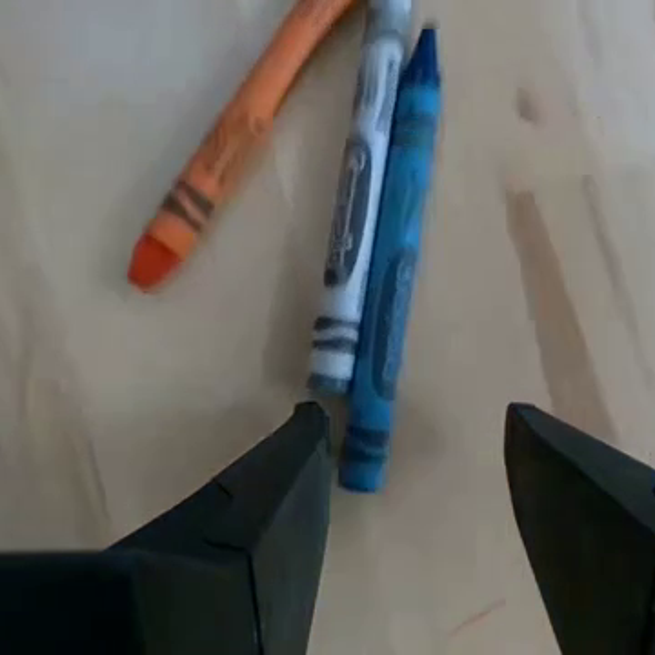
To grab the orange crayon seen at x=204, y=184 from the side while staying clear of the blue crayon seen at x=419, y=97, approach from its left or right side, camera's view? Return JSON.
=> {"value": "left"}
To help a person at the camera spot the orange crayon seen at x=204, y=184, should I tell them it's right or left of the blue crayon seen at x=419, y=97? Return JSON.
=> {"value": "left"}
